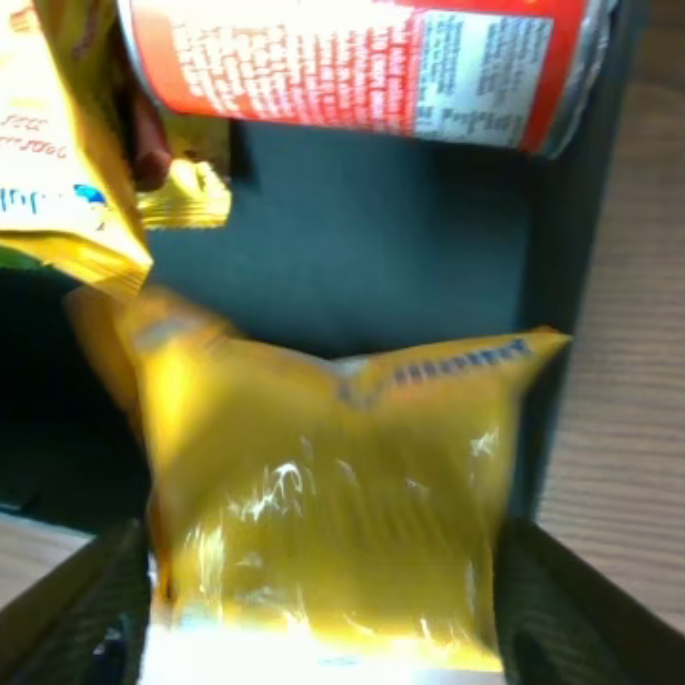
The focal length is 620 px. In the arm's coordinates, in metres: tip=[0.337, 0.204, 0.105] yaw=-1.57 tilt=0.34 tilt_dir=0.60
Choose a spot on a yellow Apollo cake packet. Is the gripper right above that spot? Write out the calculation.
Yellow Apollo cake packet: pixel (366, 606)
Spot straight below the gripper: (310, 566)
Offset right in the picture ~ 0.009 m
Offset up in the picture ~ 0.000 m
Picture right, in the arm's axes = (cos(yaw), sin(yaw)) = (cos(-1.57), sin(-1.57)) = (0.001, -1.000)
Picture up, in the arm's axes = (-sin(yaw), cos(yaw)) = (1.000, 0.001)
Move = offset right * picture right + offset up * picture up = 0.009 * (0.001, -1.000) + 0.000 * (1.000, 0.001) = (0.000, -0.009) m
New position = tip + move = (0.337, 0.204) + (0.000, -0.009) = (0.337, 0.195) m
Distance to move = sqrt(0.000**2 + (-0.009)**2) = 0.009 m
Lined up (within 0.02 m)? 0.009 < 0.02, so yes
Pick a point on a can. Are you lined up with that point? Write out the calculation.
Can: pixel (438, 69)
Spot straight below the gripper: (310, 566)
Offset right in the picture ~ 0.016 m
Offset up in the picture ~ 0.086 m
Picture right, in the arm's axes = (cos(yaw), sin(yaw)) = (cos(-1.57), sin(-1.57)) = (0.001, -1.000)
Picture up, in the arm's axes = (-sin(yaw), cos(yaw)) = (1.000, 0.001)
Move = offset right * picture right + offset up * picture up = 0.016 * (0.001, -1.000) + 0.086 * (1.000, 0.001) = (0.086, -0.016) m
New position = tip + move = (0.337, 0.204) + (0.086, -0.016) = (0.423, 0.188) m
Distance to move = sqrt(0.086**2 + (-0.016)**2) = 0.087 m
Lined up (within 0.02 m)? 0.087 >= 0.02, so no
